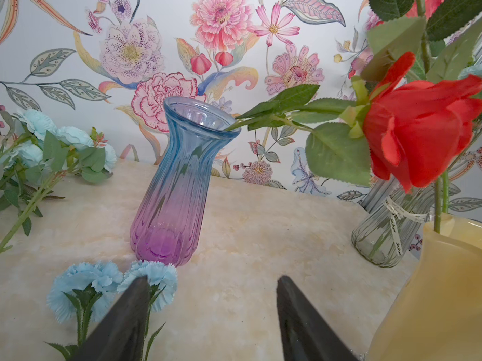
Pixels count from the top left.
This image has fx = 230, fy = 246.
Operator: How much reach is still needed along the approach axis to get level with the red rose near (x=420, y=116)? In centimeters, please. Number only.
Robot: 6.2
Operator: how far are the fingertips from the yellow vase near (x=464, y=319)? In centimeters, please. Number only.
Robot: 22.7
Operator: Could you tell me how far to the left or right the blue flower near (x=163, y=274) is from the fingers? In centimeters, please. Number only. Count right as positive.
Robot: -6.0
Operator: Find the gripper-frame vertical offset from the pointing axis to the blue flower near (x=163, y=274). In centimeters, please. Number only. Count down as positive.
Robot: 15.1
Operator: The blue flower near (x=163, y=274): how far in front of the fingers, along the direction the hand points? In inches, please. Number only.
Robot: 5.0
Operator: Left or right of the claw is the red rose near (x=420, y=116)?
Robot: right
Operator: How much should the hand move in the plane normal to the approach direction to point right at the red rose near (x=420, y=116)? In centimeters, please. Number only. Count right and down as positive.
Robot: [11.5, -5.1]
